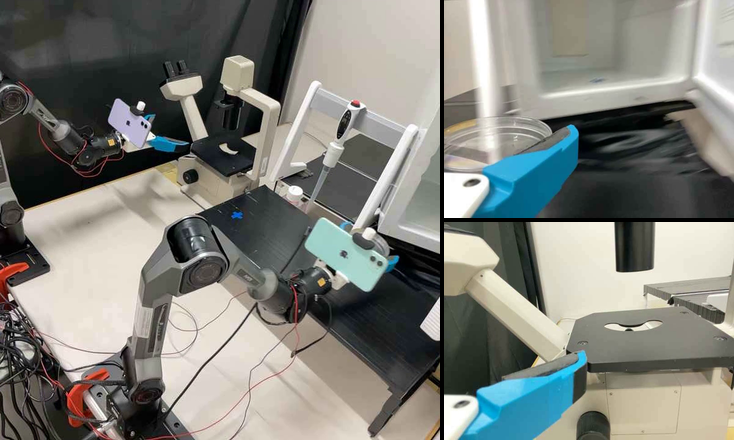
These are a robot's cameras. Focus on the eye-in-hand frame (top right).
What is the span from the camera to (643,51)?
0.460 meters

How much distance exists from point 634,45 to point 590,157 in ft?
0.976

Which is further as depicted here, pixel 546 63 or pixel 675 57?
pixel 546 63

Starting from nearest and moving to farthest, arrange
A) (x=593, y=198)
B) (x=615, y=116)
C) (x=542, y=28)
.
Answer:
1. (x=593, y=198)
2. (x=615, y=116)
3. (x=542, y=28)

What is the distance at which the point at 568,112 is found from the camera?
30.4 cm

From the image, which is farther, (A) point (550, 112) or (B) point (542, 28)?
(B) point (542, 28)

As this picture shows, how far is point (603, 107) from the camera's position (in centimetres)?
32.6

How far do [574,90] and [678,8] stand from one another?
24.4 cm

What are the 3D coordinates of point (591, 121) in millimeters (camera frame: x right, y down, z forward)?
(4, 21, 344)

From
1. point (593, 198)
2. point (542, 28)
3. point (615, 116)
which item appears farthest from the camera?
point (542, 28)

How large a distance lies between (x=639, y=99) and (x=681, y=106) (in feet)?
0.317

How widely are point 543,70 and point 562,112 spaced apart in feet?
0.936

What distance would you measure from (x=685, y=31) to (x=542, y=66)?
350 mm

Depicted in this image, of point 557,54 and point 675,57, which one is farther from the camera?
point 557,54

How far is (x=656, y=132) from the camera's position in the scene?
0.367 metres

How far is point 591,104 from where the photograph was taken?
0.316 meters

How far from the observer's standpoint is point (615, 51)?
0.561m

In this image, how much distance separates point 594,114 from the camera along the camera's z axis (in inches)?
13.54

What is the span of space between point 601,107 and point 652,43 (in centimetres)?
20.7

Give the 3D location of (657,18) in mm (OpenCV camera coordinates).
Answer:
(138, -182, 414)

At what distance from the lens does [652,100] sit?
364 millimetres

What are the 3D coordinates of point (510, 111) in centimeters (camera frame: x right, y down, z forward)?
(-10.7, 0.4, 28.0)

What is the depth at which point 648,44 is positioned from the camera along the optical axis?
44.5 cm
